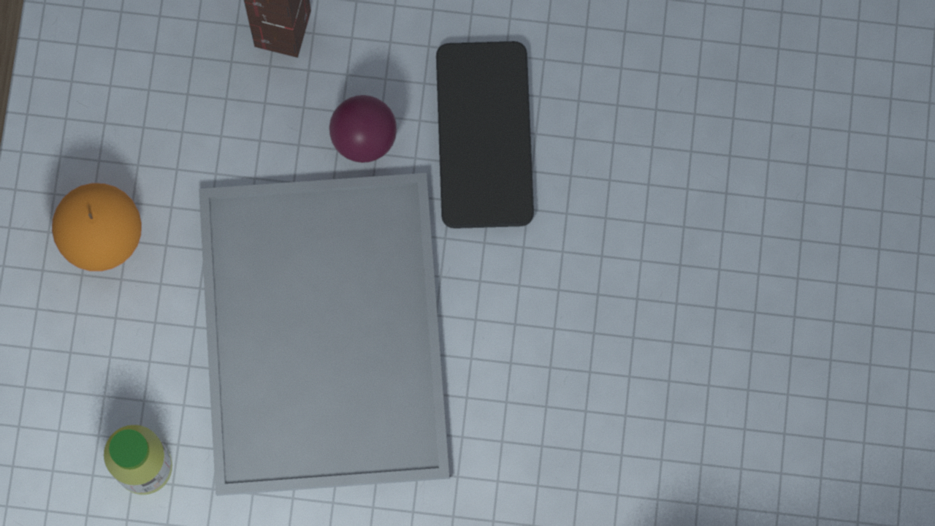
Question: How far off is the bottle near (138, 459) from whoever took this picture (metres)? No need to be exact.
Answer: 1.9

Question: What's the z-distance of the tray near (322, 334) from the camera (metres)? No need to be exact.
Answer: 2.0

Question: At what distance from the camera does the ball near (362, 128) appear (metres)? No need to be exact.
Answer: 2.0

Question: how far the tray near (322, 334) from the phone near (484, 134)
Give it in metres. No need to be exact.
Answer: 0.2

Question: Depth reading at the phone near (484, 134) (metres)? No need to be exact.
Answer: 2.1

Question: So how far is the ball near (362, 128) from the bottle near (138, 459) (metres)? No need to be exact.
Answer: 0.3

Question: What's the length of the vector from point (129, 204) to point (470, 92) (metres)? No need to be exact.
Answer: 0.3

